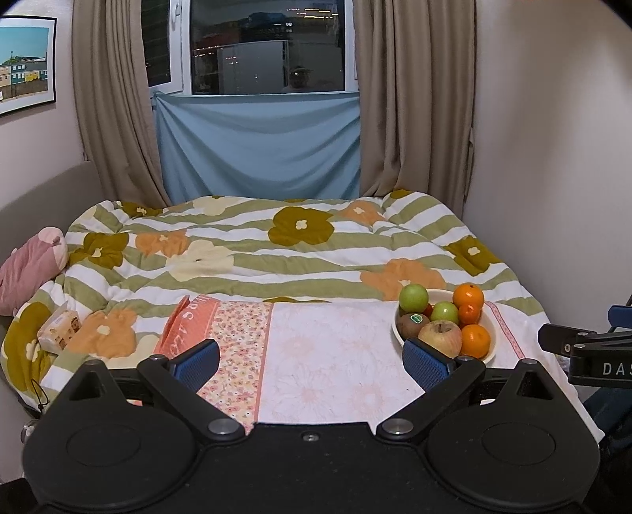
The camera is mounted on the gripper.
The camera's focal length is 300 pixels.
Which is at less depth: pixel (485, 193) or pixel (187, 185)?
(a) pixel (485, 193)
(b) pixel (187, 185)
a
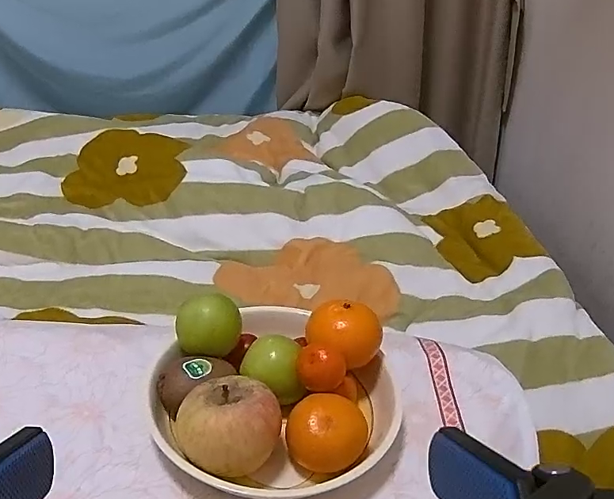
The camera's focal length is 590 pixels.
Which is at less depth: pixel (48, 269) or pixel (211, 464)?
(a) pixel (48, 269)
(b) pixel (211, 464)
b
